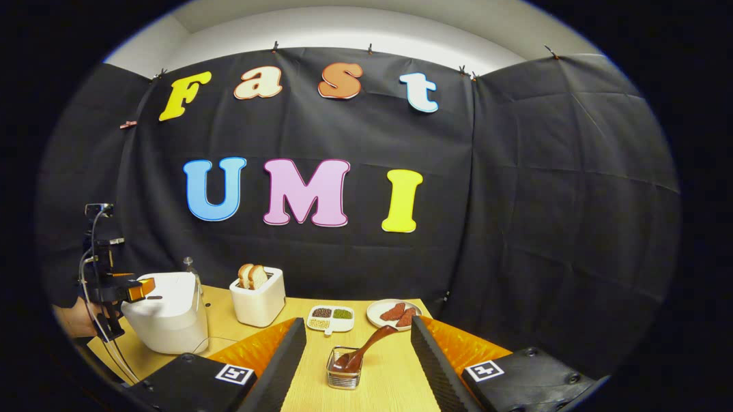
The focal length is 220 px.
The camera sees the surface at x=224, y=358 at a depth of 67mm.
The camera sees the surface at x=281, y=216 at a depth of 855mm.
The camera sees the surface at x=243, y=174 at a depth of 819mm.
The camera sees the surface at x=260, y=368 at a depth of 69mm.
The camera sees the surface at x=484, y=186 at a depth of 910mm.
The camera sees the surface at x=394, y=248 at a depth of 936mm.
